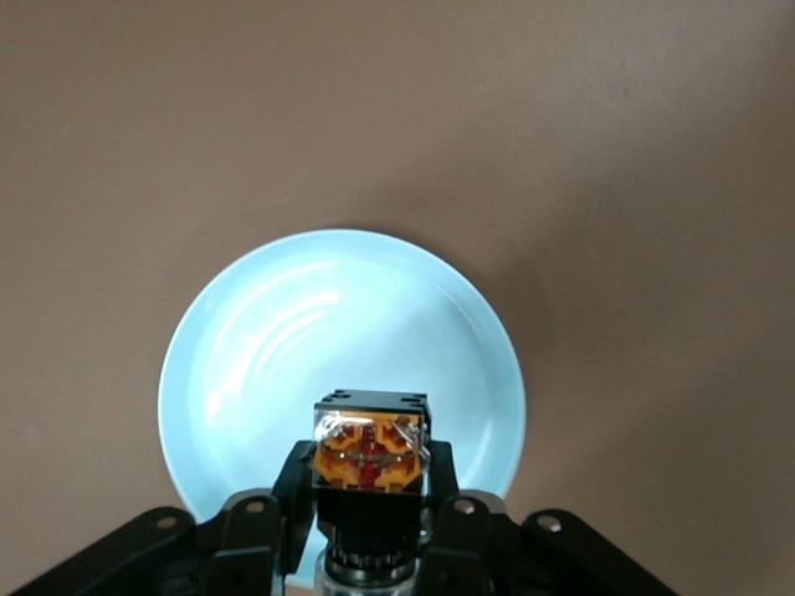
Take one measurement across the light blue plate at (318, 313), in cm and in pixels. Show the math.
Physical size ≈ 18.2 cm
Edges: (160, 384), (514, 353)
Size in pixels = √((514 − 160)² + (384 − 353)²) = 355 px
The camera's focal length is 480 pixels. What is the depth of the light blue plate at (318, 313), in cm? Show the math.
Depth = focal length × physical size ÷ size in pixels = 480 × 18.2 ÷ 355 = 24.6 cm
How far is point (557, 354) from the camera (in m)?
0.263
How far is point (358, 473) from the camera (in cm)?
14.2
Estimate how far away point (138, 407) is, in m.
0.264
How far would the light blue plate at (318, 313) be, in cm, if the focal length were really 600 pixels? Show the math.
Depth = focal length × physical size ÷ size in pixels = 600 × 18.2 ÷ 355 = 30.8 cm
